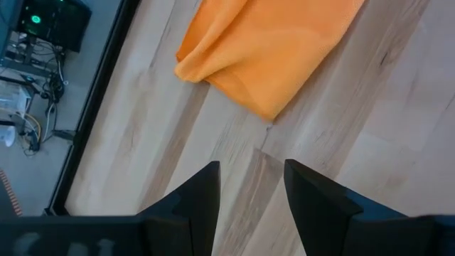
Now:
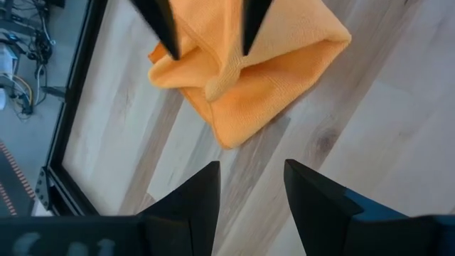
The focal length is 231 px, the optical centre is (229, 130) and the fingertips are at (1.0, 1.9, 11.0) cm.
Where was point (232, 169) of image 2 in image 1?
[231, 214]
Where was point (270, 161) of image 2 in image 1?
[268, 205]
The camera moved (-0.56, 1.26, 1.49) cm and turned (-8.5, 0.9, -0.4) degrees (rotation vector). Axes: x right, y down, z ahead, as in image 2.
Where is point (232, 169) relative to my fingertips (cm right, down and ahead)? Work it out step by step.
Match in image 1: (231, 214)
Lens distortion: small
Without the rotation = (231, 214) rotated by (8.5, -0.9, 0.4) degrees = (227, 177)
Shift in y = 177 - 169 = 8 px, too small to triangulate
Estimated depth ≈ 25.1 cm
Right of the camera = (x - centre x) * depth / focal length = (232 - 229) * 25.1 / 231 = 0.3 cm
Down from the camera = (y - centre y) * depth / focal length = (169 - 130) * 25.1 / 231 = 4.2 cm
Offset = (right, down, depth) - fingertips = (0.3, 4.2, 25.1) - (1.0, 1.9, 11.0) = (-0.7, 2.3, 14.1) cm
Between the fingers? no
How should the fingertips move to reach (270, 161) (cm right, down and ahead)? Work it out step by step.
Match in image 1: (268, 205)
Lens distortion: small
Without the rotation = (268, 205) rotated by (8.5, -0.9, 0.4) degrees = (263, 169)
Shift in y = 169 - 161 = 8 px, too small to triangulate
Estimated depth ≈ 22.8 cm
Right of the camera = (x - centre x) * depth / focal length = (270 - 229) * 22.8 / 231 = 4.0 cm
Down from the camera = (y - centre y) * depth / focal length = (161 - 130) * 22.8 / 231 = 3.1 cm
Offset = (right, down, depth) - fingertips = (4.0, 3.1, 22.8) - (1.0, 1.9, 11.0) = (3.0, 1.2, 11.8) cm
Between the fingers? no
